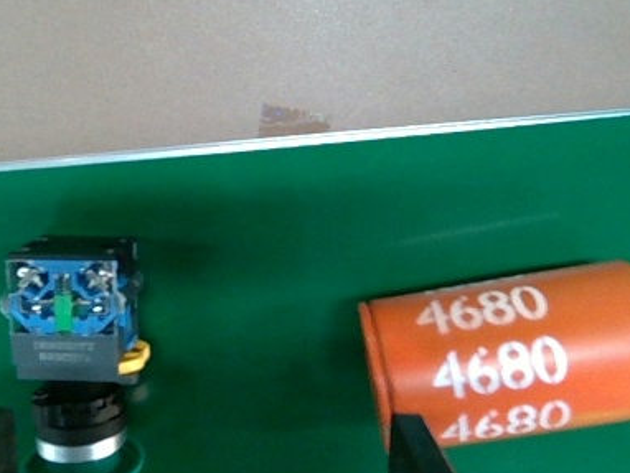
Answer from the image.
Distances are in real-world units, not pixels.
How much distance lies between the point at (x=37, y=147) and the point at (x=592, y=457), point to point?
About 244 mm.
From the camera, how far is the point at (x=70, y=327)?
About 190 mm.
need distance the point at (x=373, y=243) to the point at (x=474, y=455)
About 80 mm.
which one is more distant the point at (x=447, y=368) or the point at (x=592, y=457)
The point at (x=592, y=457).
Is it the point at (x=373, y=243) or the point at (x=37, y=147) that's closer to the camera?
The point at (x=373, y=243).
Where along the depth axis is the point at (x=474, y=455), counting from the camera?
About 223 mm.
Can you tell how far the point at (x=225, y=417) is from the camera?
About 217 mm.
